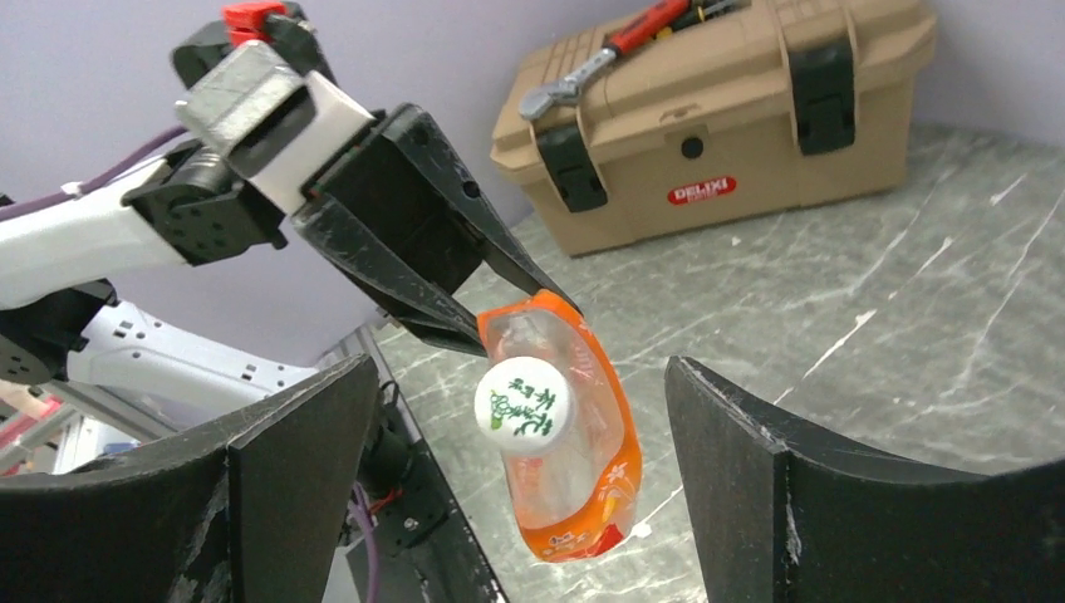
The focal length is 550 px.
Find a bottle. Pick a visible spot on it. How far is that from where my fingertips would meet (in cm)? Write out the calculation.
Where the fingertips would meet: pixel (521, 367), depth ≈ 14.9 cm
Bottle: pixel (553, 413), depth ≈ 16.2 cm
Forward = object depth − fingertip depth = 16.2 − 14.9 = 1.3 cm
Right of the fingertips ≈ 0.9 cm
Down from the fingertips ≈ 1.5 cm
Total distance = √(forward² + right² + down²) = √(1.3² + 0.9² + 1.5²) = 2.2 cm
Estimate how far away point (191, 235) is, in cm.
33.2
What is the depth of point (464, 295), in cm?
80.0
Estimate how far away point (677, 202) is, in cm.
65.1
